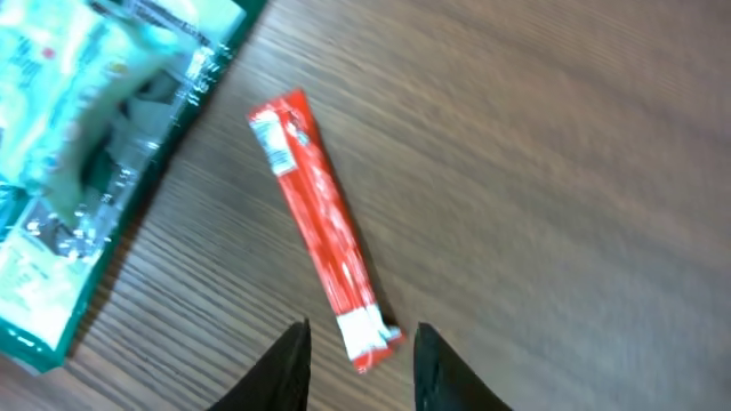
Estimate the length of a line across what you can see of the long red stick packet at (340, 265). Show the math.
Real size ≈ 15.0 cm
Endpoints: (273, 100), (380, 360)
Size in pixels = sqrt((380 - 273)^2 + (360 - 100)^2) = 281 px
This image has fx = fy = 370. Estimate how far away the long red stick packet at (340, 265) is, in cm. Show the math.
Depth = focal length * real size / size in pixels = 370 * 15.0 / 281 = 19.8 cm
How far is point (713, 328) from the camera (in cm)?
18.1
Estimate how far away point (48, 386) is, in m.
0.240
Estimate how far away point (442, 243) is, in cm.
19.8
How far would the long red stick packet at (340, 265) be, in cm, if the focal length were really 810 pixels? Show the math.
Depth = focal length * real size / size in pixels = 810 * 15.0 / 281 = 43.2 cm
